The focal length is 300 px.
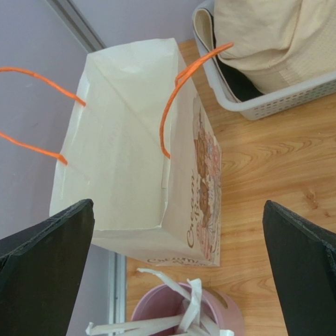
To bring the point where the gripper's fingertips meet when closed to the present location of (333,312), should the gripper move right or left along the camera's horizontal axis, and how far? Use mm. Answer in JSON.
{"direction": "right", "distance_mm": 39}

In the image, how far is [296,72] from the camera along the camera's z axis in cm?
45.5

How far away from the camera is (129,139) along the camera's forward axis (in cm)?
44.6

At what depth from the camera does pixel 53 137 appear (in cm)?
51.4

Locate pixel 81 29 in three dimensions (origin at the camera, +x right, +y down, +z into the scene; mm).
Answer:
(-179, -288, 639)

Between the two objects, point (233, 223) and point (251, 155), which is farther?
point (251, 155)

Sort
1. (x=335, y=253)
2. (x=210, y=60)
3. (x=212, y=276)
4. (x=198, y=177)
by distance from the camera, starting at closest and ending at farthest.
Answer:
(x=335, y=253), (x=198, y=177), (x=212, y=276), (x=210, y=60)

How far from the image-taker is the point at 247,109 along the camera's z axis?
1.481ft

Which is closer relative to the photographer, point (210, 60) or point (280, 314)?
point (280, 314)

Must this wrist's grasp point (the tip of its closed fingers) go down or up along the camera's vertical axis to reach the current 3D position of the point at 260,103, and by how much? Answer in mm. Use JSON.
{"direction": "up", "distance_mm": 116}

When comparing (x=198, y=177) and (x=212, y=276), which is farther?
(x=212, y=276)

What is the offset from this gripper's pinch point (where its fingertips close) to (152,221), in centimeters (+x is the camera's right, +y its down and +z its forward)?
(-3.0, 6.8, 34.8)

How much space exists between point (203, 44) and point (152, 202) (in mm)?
281

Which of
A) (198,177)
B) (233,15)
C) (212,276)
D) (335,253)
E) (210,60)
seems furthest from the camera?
(210,60)

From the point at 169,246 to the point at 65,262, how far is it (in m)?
0.211

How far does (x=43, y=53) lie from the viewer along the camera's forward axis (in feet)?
1.759

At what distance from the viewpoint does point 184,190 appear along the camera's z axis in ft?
1.013

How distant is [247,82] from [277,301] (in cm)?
36.0

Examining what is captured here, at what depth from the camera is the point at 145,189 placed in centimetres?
48.2

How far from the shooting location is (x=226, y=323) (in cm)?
34.4

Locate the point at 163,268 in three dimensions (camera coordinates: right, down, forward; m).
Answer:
(-0.008, 0.170, 0.508)

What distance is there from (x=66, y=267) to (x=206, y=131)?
36.0cm

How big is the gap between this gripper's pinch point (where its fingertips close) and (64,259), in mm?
58

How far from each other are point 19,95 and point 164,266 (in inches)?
13.95

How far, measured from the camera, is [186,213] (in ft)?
1.018

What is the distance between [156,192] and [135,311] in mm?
208

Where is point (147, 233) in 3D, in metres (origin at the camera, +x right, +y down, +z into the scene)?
(-0.018, 0.058, 0.267)
